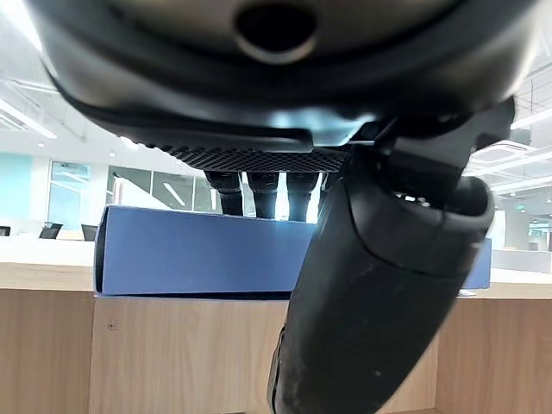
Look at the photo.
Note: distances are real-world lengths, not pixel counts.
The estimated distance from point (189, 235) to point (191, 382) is 37 cm.
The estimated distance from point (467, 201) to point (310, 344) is 6 cm.
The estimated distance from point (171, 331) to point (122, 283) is 32 cm.
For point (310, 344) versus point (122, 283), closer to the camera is point (310, 344).
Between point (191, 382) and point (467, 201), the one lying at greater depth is point (191, 382).
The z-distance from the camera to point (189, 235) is 11 cm.
